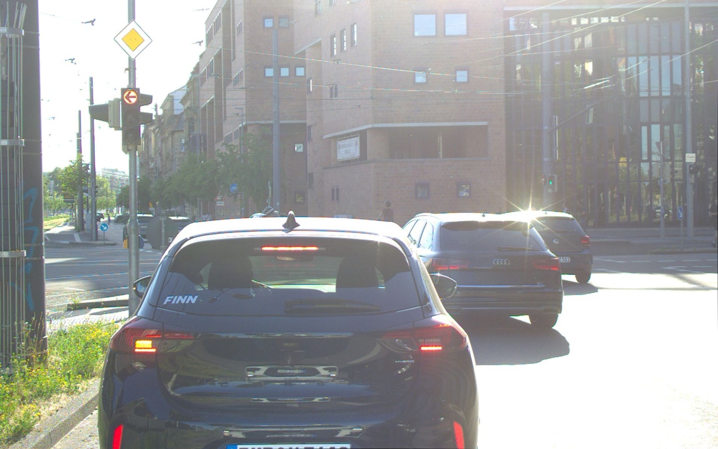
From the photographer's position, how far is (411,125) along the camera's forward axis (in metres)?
75.9

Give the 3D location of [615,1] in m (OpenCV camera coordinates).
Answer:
(14.98, -12.52, 74.07)

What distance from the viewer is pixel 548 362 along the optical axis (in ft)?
41.2

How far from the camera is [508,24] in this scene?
74.3m

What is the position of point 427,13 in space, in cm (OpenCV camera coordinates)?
(415, -1196, 7467)

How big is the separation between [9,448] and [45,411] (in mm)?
807

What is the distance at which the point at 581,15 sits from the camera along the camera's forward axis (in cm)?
7549

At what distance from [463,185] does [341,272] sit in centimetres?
6923

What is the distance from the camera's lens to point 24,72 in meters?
10.6

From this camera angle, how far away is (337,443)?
5163mm

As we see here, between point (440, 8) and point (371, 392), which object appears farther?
point (440, 8)

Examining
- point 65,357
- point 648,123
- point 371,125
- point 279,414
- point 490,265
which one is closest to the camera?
point 279,414

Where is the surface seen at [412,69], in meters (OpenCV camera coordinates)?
(3.27, -8.68, 74.57)

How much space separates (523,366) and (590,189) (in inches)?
2440

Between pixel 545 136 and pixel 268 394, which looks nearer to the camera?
pixel 268 394

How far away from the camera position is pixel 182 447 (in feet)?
17.4

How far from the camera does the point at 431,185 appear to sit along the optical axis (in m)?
75.6

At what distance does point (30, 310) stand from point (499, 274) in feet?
19.3

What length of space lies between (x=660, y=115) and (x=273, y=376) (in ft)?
225

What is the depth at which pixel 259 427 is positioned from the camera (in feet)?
16.9

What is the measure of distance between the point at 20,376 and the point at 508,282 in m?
6.20

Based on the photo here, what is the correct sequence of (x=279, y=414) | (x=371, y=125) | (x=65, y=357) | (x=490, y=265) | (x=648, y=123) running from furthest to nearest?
(x=371, y=125)
(x=648, y=123)
(x=490, y=265)
(x=65, y=357)
(x=279, y=414)

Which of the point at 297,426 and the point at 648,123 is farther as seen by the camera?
the point at 648,123
